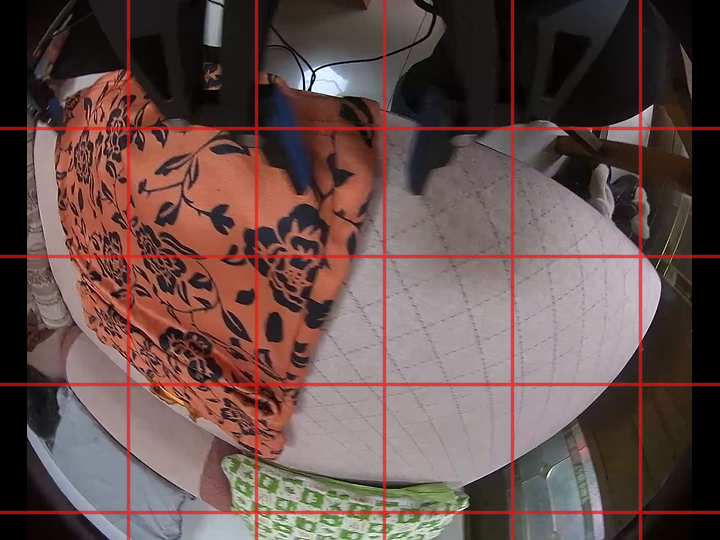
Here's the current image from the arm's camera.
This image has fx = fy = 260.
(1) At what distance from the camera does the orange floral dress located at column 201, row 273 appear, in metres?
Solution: approx. 0.175 meters
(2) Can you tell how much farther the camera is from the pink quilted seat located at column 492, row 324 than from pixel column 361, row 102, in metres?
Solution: approx. 0.051 meters
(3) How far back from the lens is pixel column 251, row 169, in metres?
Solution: approx. 0.141 meters
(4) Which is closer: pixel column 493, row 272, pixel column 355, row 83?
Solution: pixel column 493, row 272
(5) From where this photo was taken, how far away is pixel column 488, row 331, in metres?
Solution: approx. 0.178 meters
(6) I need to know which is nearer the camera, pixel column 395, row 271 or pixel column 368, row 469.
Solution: pixel column 395, row 271
